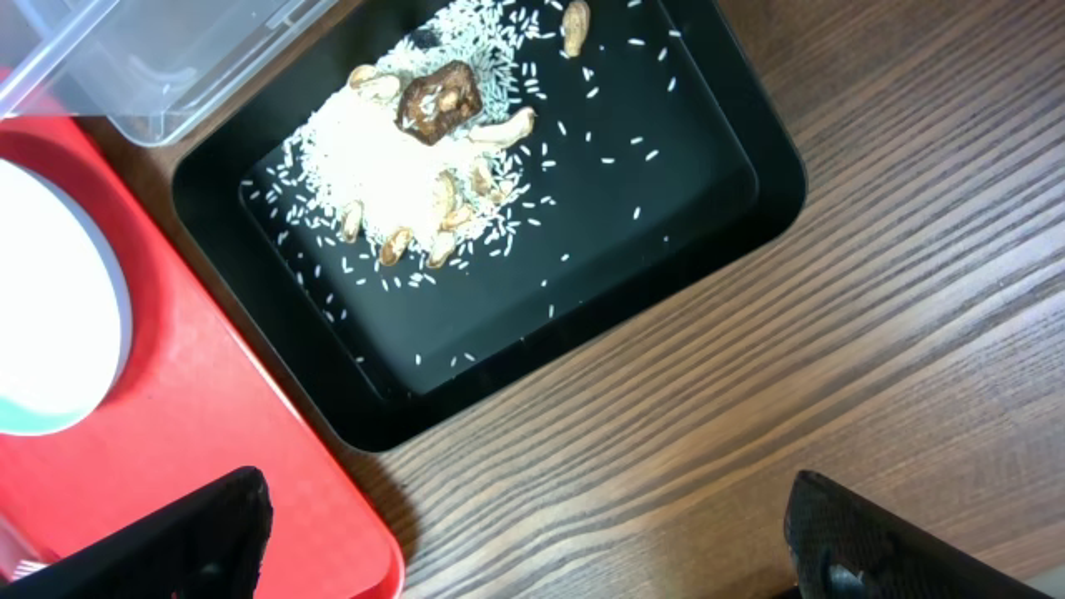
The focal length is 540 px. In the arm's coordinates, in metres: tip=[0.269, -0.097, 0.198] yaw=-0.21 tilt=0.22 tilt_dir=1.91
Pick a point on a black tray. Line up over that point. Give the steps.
Black tray: pixel (716, 193)
Going straight down, the gripper lands at: (573, 274)
Gap right in the picture ≈ 0.070 m
Gap up in the picture ≈ 0.044 m
Picture right, in the arm's axes = (cos(yaw), sin(yaw)) = (cos(-0.21), sin(-0.21)) = (0.978, -0.208)
Picture up, in the arm's axes = (-sin(yaw), cos(yaw)) = (0.208, 0.978)
Move = gap right · picture right + gap up · picture up = 0.070 · (0.978, -0.208) + 0.044 · (0.208, 0.978) = (0.078, 0.028) m
Goal = tip + move = (0.269, -0.097) + (0.078, 0.028) = (0.347, -0.069) m
Length of the move = √(0.078² + 0.028²) = 0.083 m
Lined up before the move (within 0.02 m)? 0.083 ≥ 0.02, so no
